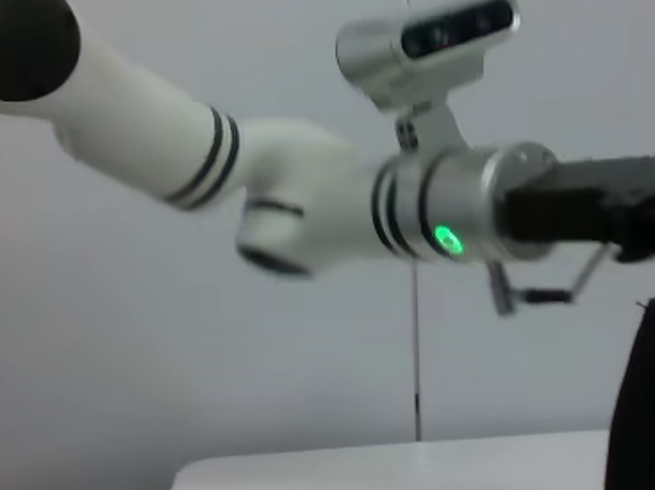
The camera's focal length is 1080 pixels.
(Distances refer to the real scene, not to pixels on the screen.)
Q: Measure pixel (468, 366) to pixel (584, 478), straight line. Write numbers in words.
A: One hundred forty-one millimetres
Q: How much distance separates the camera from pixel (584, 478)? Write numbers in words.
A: Seven hundred fifty-five millimetres
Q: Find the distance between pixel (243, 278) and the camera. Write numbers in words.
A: Eight hundred thirty-four millimetres
